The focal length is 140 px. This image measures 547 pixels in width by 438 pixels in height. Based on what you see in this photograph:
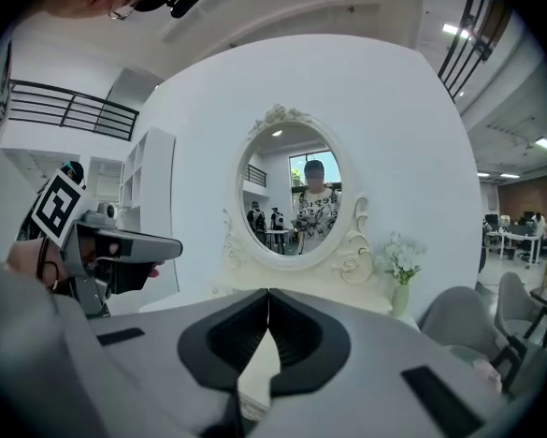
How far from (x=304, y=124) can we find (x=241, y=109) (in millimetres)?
405

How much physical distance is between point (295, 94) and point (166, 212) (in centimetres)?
118.4

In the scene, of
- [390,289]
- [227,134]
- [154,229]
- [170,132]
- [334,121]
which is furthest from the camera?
[170,132]

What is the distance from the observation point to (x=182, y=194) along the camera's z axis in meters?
0.91

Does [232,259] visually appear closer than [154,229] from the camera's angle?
Yes

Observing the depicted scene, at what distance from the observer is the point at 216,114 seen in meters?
0.74

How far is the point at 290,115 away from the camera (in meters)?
0.51

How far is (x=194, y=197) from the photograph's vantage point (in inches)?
33.01

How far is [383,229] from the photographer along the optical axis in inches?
16.67

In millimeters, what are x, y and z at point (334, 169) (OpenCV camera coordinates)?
(228, -183, 492)

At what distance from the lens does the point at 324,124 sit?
18.69 inches

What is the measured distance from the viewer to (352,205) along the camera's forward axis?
1.456 ft

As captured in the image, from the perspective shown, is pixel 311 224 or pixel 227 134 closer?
pixel 311 224

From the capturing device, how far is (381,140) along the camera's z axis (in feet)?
1.36

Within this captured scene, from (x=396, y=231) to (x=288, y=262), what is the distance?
16.36 inches

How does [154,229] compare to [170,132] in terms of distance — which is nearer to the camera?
[154,229]

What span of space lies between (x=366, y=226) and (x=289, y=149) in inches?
16.97

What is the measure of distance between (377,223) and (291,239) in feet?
1.08

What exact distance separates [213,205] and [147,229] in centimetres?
61.6

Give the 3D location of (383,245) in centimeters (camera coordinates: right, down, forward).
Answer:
(38.2, 9.3, 41.9)

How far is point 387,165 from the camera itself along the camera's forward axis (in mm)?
413

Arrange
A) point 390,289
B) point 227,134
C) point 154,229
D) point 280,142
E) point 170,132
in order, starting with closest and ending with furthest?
point 390,289, point 280,142, point 227,134, point 154,229, point 170,132

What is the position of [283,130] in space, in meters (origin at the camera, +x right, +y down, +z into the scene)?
(0.048, -0.390, 0.562)
